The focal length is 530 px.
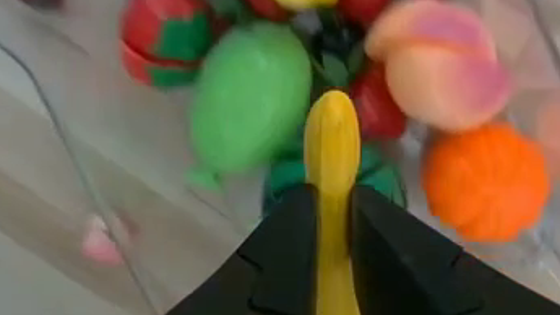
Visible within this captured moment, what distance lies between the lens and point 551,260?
25.6 cm

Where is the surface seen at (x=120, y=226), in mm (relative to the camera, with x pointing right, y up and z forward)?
(-87, -37, 297)

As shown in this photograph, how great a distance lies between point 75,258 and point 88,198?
3.8cm

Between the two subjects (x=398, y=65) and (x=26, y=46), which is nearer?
(x=398, y=65)

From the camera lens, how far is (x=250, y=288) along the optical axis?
0.07m

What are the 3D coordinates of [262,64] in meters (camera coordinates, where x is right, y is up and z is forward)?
(-0.007, 0.039, 0.217)

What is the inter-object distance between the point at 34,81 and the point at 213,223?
12.6 cm

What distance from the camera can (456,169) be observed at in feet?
0.71

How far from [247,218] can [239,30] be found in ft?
0.34

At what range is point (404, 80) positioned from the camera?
205 millimetres

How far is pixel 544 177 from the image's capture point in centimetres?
21.6

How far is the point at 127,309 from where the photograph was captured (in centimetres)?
31.4

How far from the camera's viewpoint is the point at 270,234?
82mm

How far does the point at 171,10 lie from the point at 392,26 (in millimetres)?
94

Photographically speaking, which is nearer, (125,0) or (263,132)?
(263,132)

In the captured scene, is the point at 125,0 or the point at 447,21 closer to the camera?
the point at 447,21

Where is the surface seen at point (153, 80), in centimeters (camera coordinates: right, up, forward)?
(-5.7, 3.5, 23.7)

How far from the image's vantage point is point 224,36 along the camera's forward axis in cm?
23.3

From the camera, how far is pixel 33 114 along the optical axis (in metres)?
0.30

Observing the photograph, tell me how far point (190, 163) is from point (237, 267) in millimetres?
217

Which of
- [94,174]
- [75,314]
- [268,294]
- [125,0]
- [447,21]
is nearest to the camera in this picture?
[268,294]

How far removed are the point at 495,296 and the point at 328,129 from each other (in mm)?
54

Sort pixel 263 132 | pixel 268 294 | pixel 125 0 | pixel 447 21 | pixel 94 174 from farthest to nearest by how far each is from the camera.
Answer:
1. pixel 94 174
2. pixel 125 0
3. pixel 263 132
4. pixel 447 21
5. pixel 268 294
